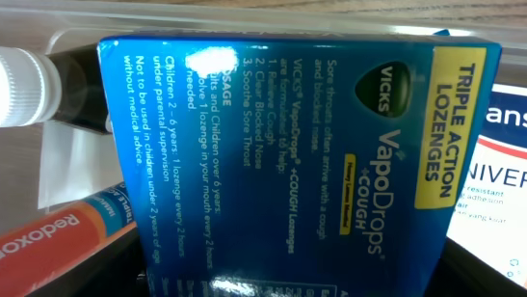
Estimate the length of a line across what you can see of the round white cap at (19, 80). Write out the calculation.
Physical span ≈ 2.9 cm
Edges: (19, 49), (19, 125)
Apparent span = 125 - 49 = 76 px
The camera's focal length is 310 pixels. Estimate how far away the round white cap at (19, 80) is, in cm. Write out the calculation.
Depth = focal length × physical span / apparent span = 310 × 2.9 / 76 = 11.8 cm
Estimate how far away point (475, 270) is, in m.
0.063
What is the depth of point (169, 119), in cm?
6.4
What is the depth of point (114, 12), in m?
0.228
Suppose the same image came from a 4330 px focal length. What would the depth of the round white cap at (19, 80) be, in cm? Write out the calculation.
Depth = focal length × physical span / apparent span = 4330 × 2.9 / 76 = 165.2 cm
